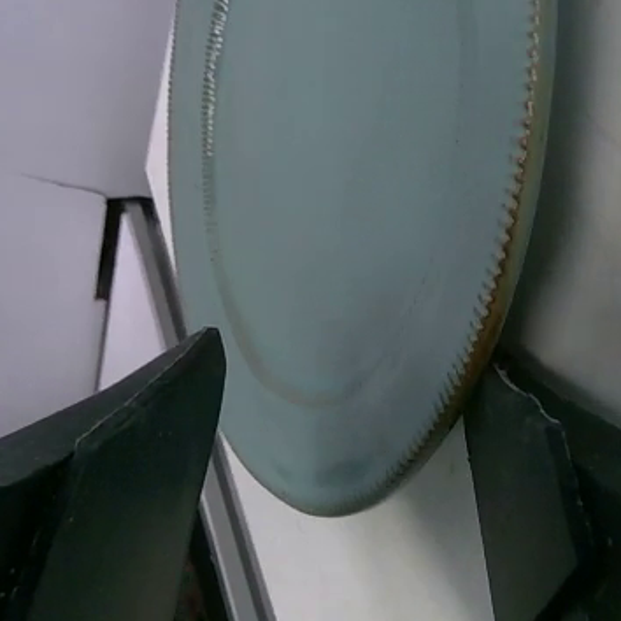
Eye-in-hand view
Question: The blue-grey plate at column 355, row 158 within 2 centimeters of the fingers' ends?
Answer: no

